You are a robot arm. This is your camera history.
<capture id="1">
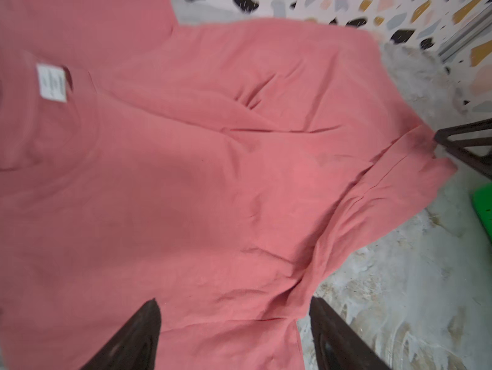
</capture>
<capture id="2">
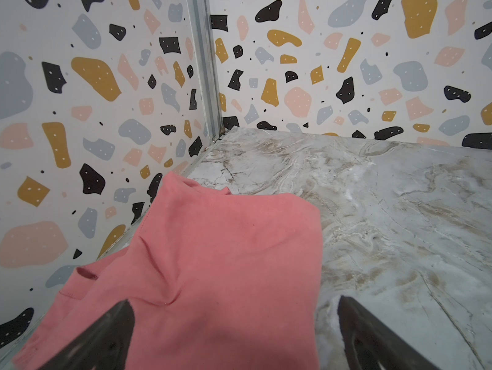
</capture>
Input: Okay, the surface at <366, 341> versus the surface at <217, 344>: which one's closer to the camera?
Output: surface at <366, 341>
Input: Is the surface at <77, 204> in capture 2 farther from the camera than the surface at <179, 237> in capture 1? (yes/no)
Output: Yes
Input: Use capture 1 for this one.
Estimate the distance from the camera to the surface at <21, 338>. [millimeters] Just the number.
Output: 146
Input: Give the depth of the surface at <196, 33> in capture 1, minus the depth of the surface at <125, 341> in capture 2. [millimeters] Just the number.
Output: 230
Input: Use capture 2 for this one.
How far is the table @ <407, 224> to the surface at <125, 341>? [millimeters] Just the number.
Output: 302
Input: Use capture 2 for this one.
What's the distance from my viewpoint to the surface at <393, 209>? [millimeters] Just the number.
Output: 278
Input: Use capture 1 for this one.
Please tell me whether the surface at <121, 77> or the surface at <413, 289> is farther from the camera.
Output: surface at <413, 289>
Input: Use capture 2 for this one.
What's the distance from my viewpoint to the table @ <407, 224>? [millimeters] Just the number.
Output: 258
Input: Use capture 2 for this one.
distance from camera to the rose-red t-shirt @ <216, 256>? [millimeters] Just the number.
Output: 201
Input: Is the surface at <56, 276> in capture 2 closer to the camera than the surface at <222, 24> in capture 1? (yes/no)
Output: Yes
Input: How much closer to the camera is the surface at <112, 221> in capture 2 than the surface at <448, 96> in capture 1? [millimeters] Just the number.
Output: 193
